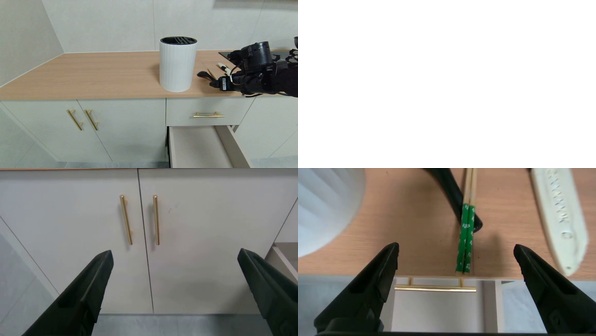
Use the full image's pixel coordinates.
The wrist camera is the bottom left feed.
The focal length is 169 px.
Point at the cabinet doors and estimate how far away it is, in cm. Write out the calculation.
Position in the image: (139, 245)
Edges: (21, 243), (144, 241)
Size in the image = sqrt((144 - 21)^2 + (243 - 241)^2) = 123 px
Physical size ≈ 37.7 cm
Depth = focal length * physical size / size in the image = 169 * 37.7 / 123 = 51.8 cm
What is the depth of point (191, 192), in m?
0.41
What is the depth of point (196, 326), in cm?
90.5
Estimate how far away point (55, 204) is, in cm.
42.6
